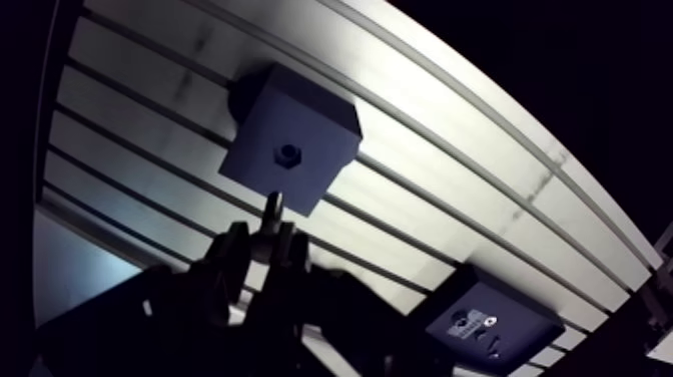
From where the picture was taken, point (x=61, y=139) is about 32 cm away.
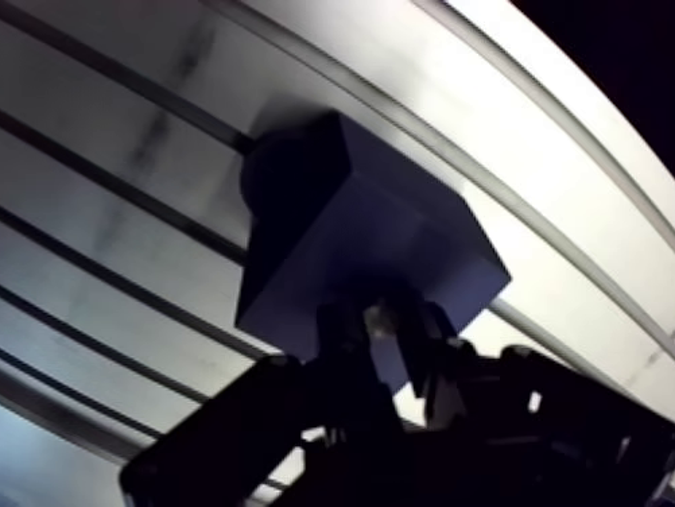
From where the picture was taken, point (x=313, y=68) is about 22 cm away.
